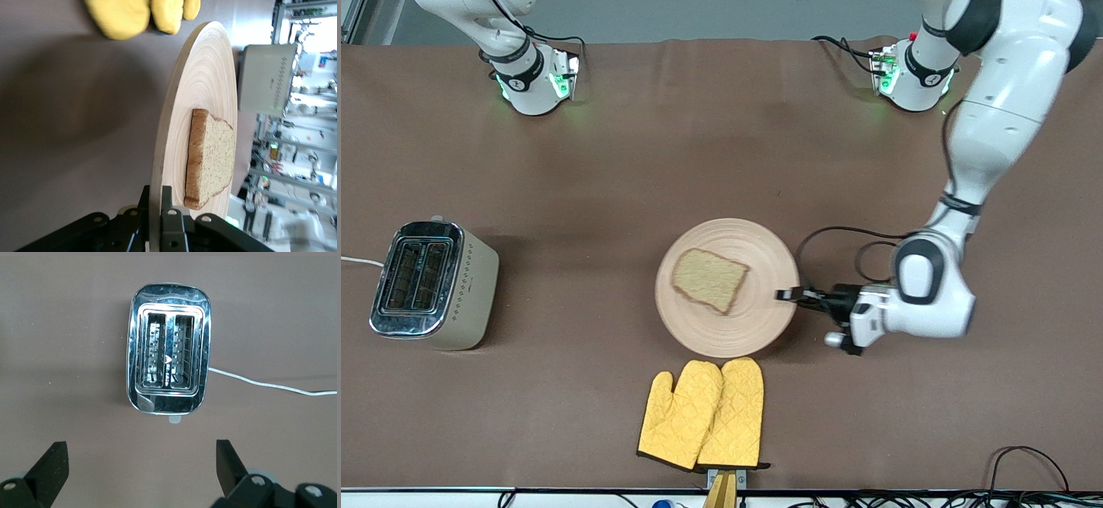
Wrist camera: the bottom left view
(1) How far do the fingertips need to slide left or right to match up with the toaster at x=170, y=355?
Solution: right 3.6 centimeters
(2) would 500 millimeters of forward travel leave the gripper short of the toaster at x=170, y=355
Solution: no
